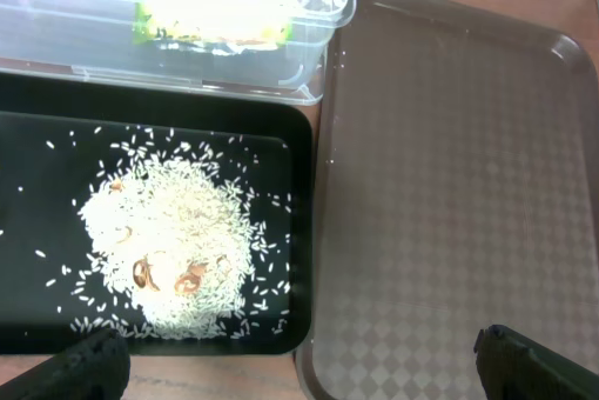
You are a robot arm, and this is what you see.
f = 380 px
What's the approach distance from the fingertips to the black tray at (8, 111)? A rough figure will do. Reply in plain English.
Approx. 23 cm.
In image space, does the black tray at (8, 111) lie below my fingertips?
No.
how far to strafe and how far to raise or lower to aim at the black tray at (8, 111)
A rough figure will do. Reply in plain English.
Shift 23 cm to the left and 1 cm up.
